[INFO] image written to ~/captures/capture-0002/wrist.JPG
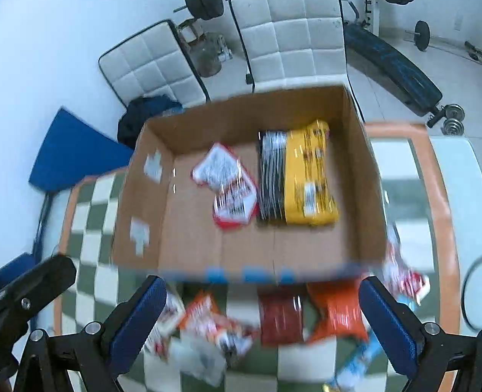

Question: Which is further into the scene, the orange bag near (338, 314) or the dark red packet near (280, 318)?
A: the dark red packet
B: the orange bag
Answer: A: the dark red packet

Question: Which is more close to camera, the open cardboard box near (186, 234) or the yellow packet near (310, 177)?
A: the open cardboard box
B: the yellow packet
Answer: B: the yellow packet

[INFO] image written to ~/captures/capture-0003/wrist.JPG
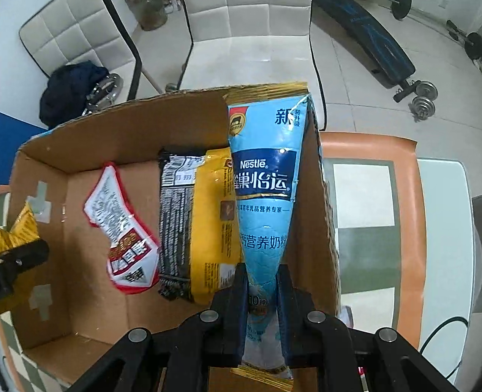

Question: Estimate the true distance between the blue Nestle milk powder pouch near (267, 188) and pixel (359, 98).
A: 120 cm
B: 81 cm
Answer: A: 120 cm

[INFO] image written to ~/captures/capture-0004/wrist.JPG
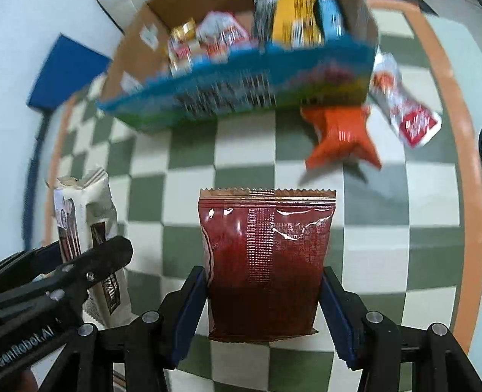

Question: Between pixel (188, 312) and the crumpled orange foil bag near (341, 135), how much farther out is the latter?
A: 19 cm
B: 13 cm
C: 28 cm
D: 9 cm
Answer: B: 13 cm

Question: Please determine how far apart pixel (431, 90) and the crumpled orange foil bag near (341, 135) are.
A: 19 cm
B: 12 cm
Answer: A: 19 cm

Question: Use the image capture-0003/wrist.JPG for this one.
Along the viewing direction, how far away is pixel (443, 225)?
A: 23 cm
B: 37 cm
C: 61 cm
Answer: A: 23 cm

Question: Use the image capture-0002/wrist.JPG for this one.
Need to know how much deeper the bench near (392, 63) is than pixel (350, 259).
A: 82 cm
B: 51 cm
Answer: A: 82 cm

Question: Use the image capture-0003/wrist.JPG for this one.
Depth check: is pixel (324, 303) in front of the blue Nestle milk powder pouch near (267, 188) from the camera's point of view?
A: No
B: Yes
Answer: A: No

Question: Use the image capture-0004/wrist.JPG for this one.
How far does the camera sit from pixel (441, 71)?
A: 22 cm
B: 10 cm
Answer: A: 22 cm

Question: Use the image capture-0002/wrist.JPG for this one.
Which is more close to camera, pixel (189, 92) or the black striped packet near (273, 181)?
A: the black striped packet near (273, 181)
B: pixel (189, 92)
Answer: A: the black striped packet near (273, 181)

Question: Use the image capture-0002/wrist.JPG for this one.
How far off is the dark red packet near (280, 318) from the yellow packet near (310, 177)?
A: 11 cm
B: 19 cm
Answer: B: 19 cm

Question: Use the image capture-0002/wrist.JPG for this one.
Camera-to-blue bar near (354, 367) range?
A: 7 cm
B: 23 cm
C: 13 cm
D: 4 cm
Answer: B: 23 cm

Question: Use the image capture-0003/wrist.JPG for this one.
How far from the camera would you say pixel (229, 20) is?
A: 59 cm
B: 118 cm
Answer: A: 59 cm

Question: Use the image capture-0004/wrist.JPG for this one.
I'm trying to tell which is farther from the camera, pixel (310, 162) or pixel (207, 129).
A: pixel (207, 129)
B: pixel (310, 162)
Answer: A: pixel (207, 129)

